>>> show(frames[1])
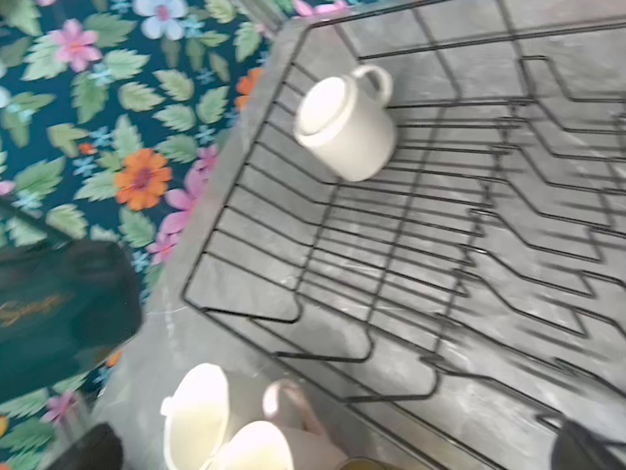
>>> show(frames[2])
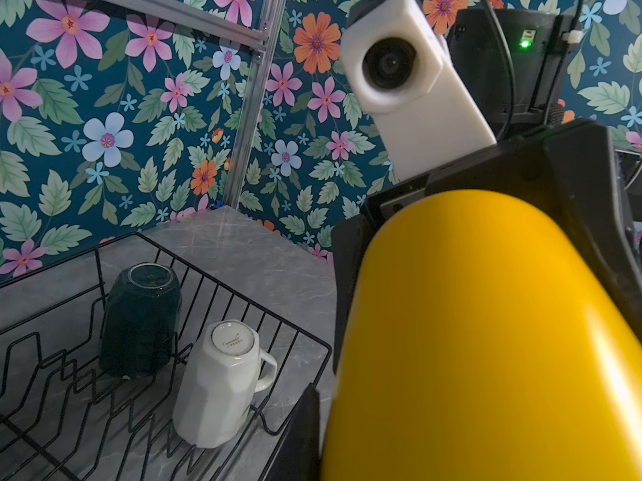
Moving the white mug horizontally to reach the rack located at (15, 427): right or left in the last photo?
left
